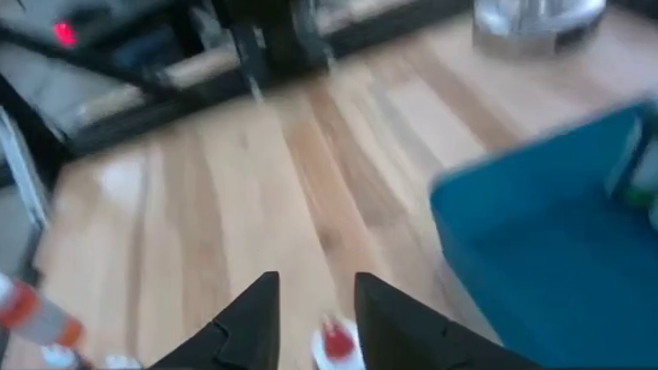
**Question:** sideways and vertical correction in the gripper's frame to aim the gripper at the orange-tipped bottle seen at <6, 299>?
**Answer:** Left 222mm; down 108mm.

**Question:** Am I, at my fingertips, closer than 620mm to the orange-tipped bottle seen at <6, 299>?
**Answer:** Yes.

